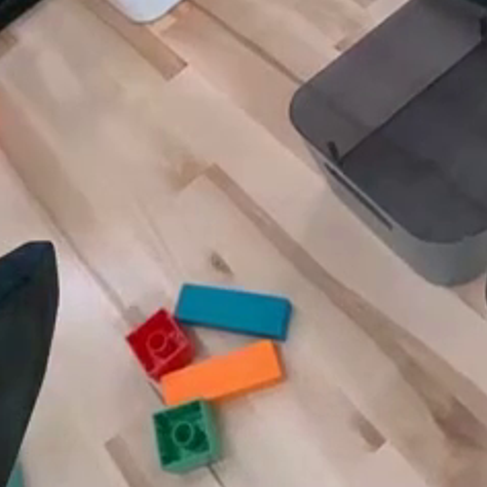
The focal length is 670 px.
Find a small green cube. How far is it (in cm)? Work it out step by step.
Position in the image: (183, 424)
Opposite edges: (177, 408), (194, 467)
Apparent span = √((194 − 177)² + (467 − 408)²) = 61 px
True span ≈ 3.4 cm
Distance from the camera = focal length × true span / apparent span = 670 × 3.4 / 61 = 37.3 cm
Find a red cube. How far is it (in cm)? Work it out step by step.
Position in the image: (161, 344)
Opposite edges: (143, 323), (178, 369)
Apparent span = √((178 − 143)² + (369 − 323)²) = 58 px
True span ≈ 3.7 cm
Distance from the camera = focal length × true span / apparent span = 670 × 3.7 / 58 = 42.7 cm
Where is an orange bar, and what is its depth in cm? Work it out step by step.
Position in the image: (243, 370)
Opposite edges: (165, 396), (278, 358)
Apparent span = √((278 − 165)² + (396 − 358)²) = 119 px
True span ≈ 7.2 cm
Distance from the camera = focal length × true span / apparent span = 670 × 7.2 / 119 = 40.5 cm
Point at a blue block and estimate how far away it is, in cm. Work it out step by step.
Position in the image: (239, 311)
Opposite edges: (179, 300), (288, 320)
Apparent span = √((288 − 179)² + (320 − 300)²) = 111 px
True span ≈ 7.3 cm
Distance from the camera = focal length × true span / apparent span = 670 × 7.3 / 111 = 44.1 cm
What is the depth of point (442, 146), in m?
0.450
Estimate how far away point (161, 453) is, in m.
0.377
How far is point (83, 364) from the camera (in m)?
0.446
